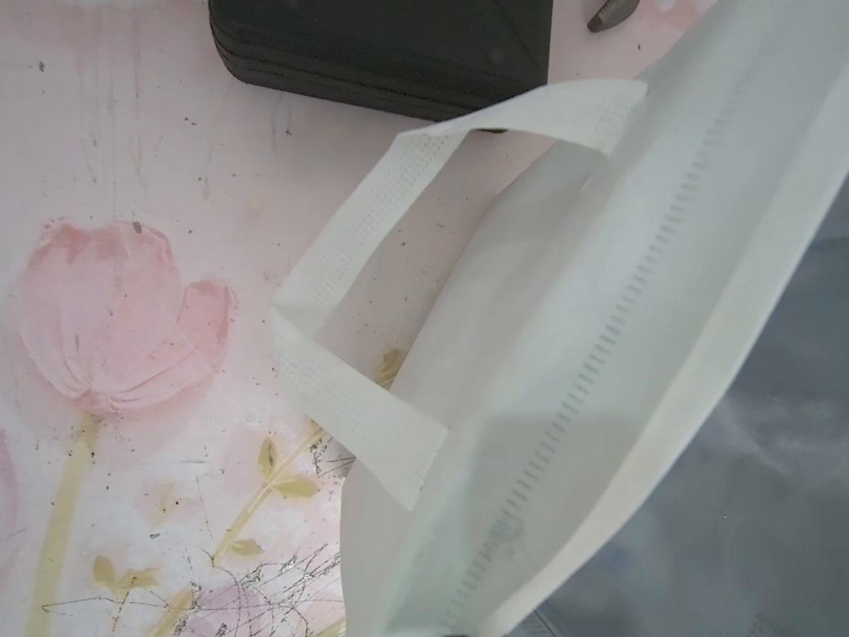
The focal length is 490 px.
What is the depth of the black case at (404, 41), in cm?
26.9
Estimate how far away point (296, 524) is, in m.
0.339
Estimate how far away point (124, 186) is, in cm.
28.3
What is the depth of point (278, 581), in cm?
34.0
